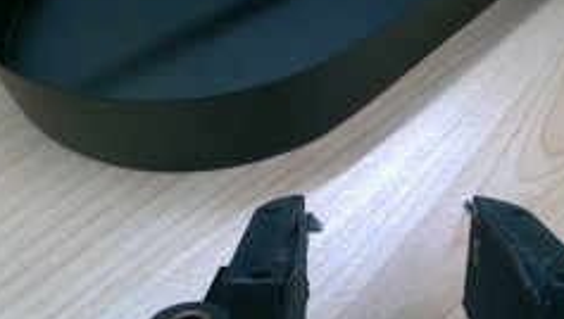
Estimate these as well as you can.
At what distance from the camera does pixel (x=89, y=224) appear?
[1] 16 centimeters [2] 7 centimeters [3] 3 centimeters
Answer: 1
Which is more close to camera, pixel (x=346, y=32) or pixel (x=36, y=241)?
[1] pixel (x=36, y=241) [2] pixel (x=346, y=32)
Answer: 1
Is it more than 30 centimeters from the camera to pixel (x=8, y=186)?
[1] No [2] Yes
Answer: 1
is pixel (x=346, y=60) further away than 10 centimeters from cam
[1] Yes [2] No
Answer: 1
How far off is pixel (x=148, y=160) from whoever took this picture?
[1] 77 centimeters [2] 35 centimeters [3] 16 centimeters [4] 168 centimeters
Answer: 3
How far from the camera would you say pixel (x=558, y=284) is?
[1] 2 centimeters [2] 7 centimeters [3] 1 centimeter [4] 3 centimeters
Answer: 2
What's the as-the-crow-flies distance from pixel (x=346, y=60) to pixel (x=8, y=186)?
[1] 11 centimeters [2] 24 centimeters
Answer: 1
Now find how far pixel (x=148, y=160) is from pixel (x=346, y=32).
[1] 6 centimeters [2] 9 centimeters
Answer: 2
